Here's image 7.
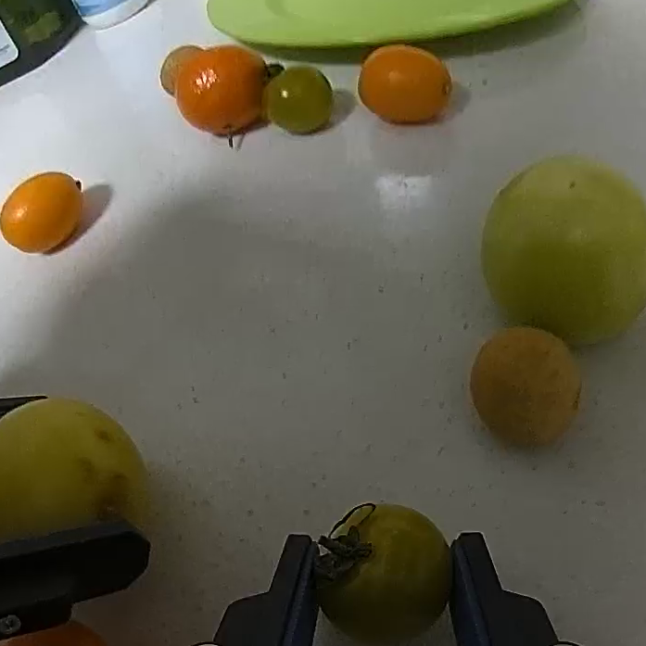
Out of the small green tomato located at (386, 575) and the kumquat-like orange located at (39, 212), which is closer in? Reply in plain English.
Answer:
Between the small green tomato located at (386, 575) and the kumquat-like orange located at (39, 212), the one closer to the camera is the small green tomato.
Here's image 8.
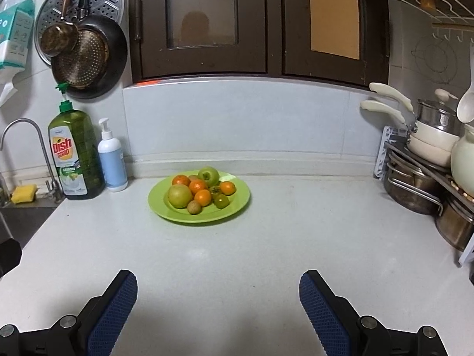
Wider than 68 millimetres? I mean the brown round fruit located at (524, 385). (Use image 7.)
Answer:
No.
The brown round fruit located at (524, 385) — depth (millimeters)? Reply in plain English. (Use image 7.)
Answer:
The estimated depth of the brown round fruit located at (524, 385) from the camera is 130 millimetres.
